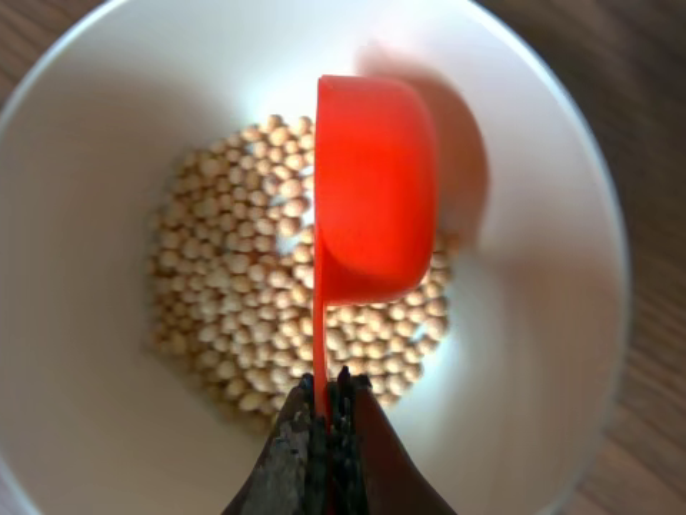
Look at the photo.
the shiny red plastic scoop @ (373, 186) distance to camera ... 11 centimeters
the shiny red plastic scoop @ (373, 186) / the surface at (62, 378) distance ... 11 centimeters
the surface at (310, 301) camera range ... 17 centimeters
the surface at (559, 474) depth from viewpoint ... 10 centimeters
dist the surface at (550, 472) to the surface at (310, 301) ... 9 centimeters
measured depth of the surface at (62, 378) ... 14 centimeters
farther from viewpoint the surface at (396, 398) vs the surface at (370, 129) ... The surface at (396, 398)
